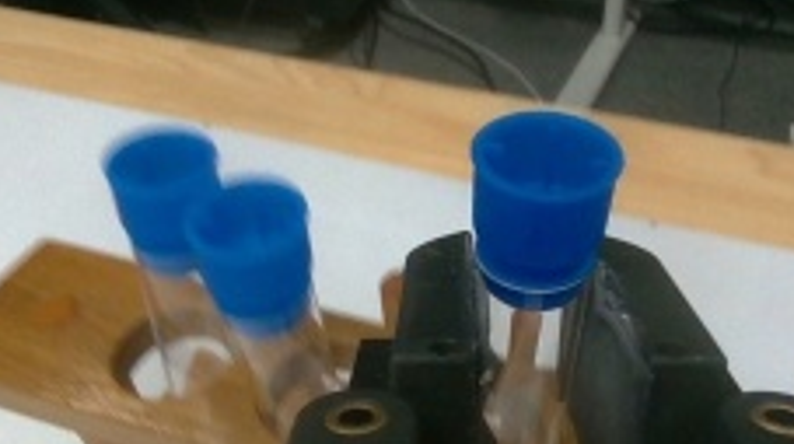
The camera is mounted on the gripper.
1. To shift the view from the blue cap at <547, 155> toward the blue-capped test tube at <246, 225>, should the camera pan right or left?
left
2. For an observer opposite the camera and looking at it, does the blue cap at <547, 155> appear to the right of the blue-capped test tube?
no
